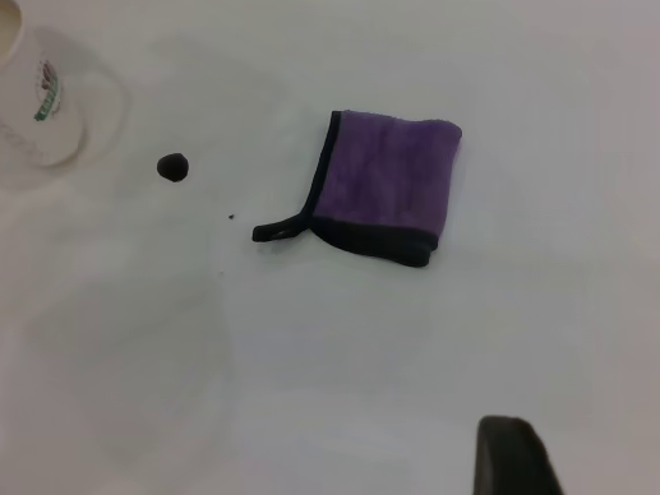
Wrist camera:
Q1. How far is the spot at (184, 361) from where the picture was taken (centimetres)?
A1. Approx. 53.6 centimetres

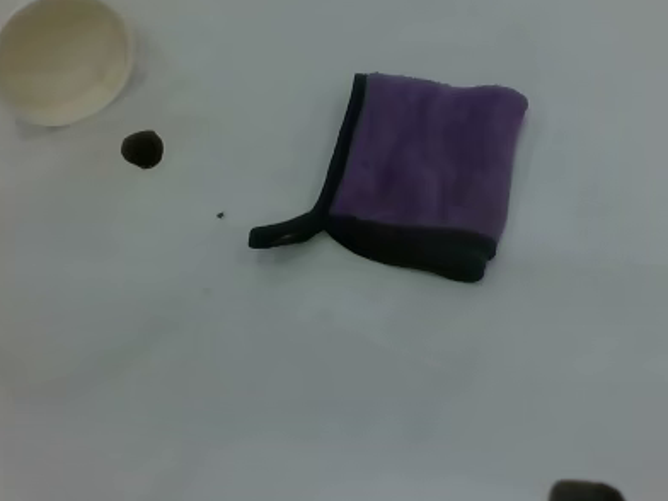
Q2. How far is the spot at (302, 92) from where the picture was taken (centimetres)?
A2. Approx. 65.1 centimetres

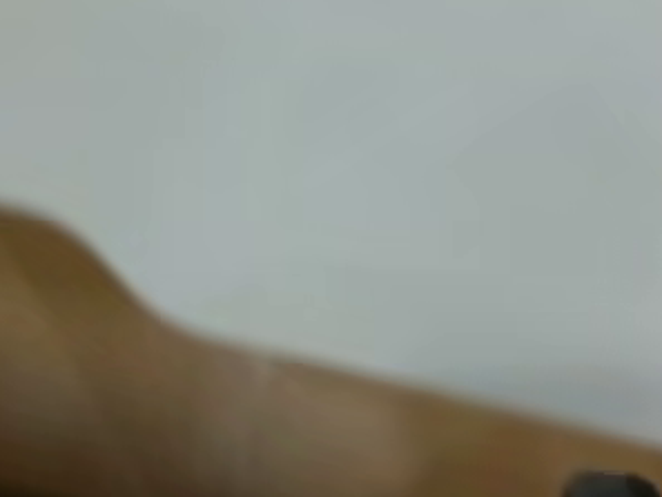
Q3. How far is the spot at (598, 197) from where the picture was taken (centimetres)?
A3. Approx. 43.0 centimetres

